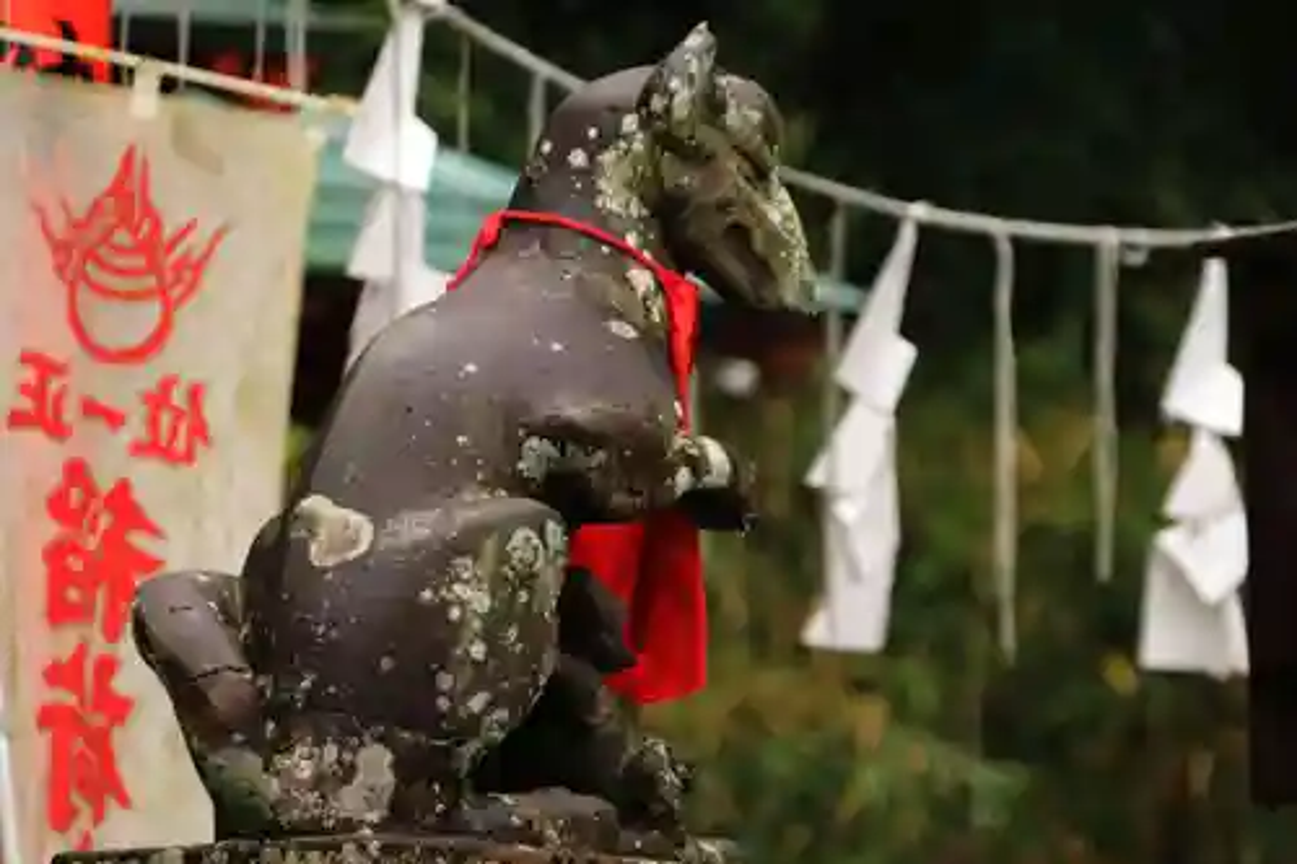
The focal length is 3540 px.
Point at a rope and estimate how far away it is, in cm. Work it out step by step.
Position in the image: (1005, 452)
Edge pixels: (1005, 234), (1010, 660)
Size in the image = √((1010 − 1005)² + (660 − 234)²) = 426 px
Physical size ≈ 43.6 cm
Distance = focal length × physical size ÷ size in the image = 3540 × 43.6 ÷ 426 = 362.3 cm
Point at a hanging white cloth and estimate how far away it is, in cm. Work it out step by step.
Position in the image: (865, 468)
Edge pixels: (844, 649), (911, 219)
Size in the image = √((911 − 844)² + (649 − 219)²) = 435 px
Physical size ≈ 43.3 cm
Distance = focal length × physical size ÷ size in the image = 3540 × 43.3 ÷ 435 = 352.4 cm
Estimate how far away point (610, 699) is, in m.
2.405
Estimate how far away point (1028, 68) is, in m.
4.370
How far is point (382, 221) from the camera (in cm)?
313.5
